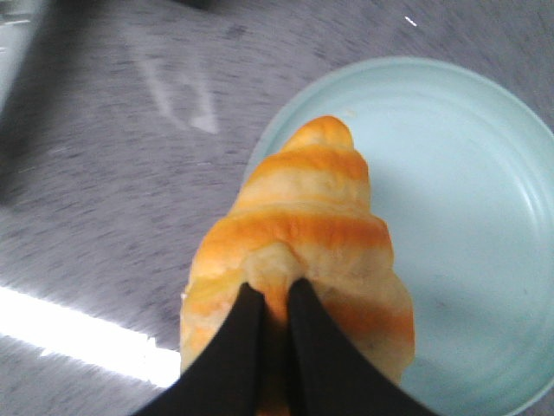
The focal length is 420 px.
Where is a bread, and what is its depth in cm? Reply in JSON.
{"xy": [299, 221], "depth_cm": 11.9}
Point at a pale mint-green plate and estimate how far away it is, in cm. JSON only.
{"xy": [459, 153], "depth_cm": 26.7}
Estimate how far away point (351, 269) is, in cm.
11.5
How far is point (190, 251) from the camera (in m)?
0.246
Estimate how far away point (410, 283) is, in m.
0.250
